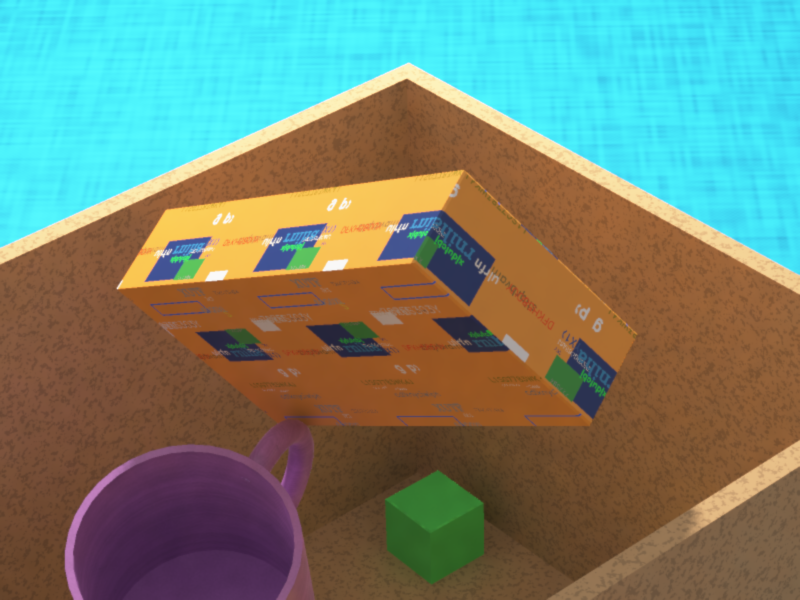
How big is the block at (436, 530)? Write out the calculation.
Physical size ≈ 4.3 cm
Opposite edges: (411, 485), (458, 567)
Size in pixels = √((458 - 411)² + (567 - 485)²) = 95 px
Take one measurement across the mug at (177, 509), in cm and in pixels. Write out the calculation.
Physical size ≈ 8.1 cm
Opposite edges: (78, 509), (295, 509)
Size in pixels = 295 - 78 = 217 px
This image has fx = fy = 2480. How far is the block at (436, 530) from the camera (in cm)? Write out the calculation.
Distance from the camera = focal length × physical size / size in pixels = 2480 × 4.3 / 95 = 112.3 cm
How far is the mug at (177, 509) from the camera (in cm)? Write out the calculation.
Distance from the camera = focal length × physical size / size in pixels = 2480 × 8.1 / 217 = 92.6 cm
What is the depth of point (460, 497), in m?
1.122
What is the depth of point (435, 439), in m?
1.163
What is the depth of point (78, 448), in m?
1.025
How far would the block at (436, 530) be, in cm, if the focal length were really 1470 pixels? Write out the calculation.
Distance from the camera = focal length × physical size / size in pixels = 1470 × 4.3 / 95 = 66.5 cm
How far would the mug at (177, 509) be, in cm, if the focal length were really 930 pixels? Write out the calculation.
Distance from the camera = focal length × physical size / size in pixels = 930 × 8.1 / 217 = 34.7 cm
